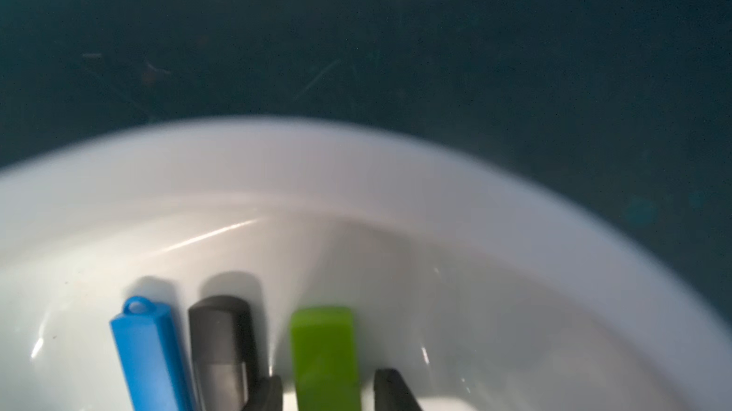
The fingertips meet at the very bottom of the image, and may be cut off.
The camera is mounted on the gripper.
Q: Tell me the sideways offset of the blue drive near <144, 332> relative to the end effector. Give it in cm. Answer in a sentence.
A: The side offset from the fingertips to the blue drive near <144, 332> works out to 4.9 centimetres to the left.
